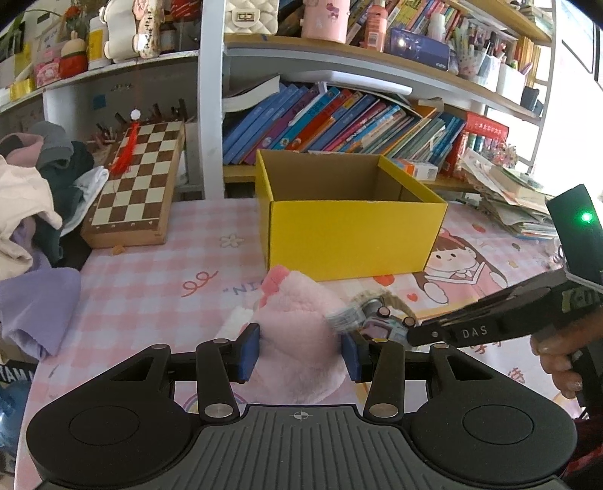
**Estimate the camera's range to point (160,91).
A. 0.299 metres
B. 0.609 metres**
B

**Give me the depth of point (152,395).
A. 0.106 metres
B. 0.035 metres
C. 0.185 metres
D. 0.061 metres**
D

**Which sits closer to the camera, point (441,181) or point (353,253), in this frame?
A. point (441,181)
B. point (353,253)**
B

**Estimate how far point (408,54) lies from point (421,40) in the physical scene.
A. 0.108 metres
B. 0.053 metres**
B

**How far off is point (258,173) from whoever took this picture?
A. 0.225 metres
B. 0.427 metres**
B

